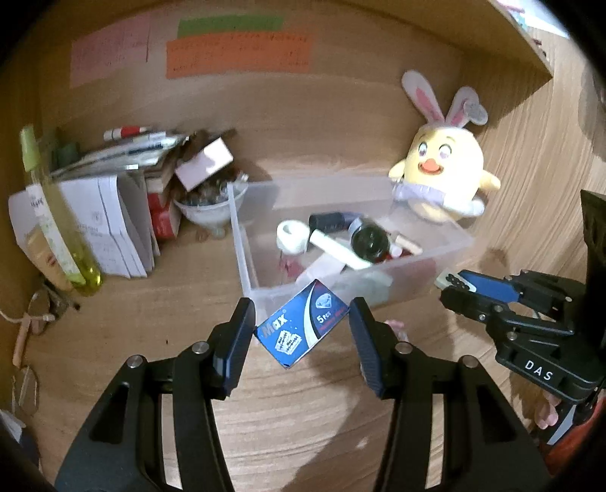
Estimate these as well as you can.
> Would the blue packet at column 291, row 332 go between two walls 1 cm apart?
no
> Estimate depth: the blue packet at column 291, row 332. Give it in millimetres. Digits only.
111
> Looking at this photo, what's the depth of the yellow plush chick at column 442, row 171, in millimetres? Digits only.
304
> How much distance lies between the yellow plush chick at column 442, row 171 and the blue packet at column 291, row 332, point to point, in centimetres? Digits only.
33.7
